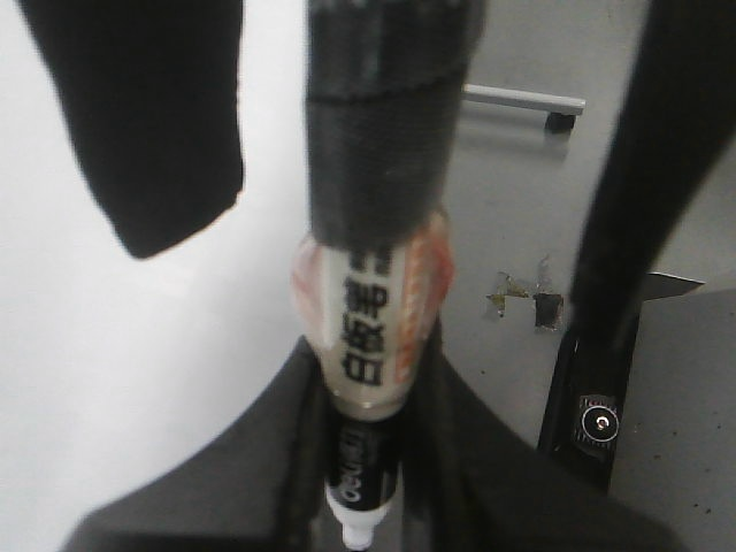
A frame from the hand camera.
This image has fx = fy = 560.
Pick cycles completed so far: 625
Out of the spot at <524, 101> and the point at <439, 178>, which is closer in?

The point at <439, 178>.

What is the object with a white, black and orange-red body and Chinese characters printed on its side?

A whiteboard marker

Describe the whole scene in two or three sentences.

Dark, blurry gripper parts reach into the view around a pen-like item with printed lettering. Behind it are a pale, bright surface on the left and a grey area on the right. The grey area has a dark strip with a round detail on it, some small patches of debris, and a light bar with a dark end near the top.

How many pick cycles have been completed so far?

625 pick cycles

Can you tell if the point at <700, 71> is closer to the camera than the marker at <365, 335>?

No.

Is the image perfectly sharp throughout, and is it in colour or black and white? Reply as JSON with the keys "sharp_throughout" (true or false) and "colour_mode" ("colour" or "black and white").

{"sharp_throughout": false, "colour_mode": "colour"}

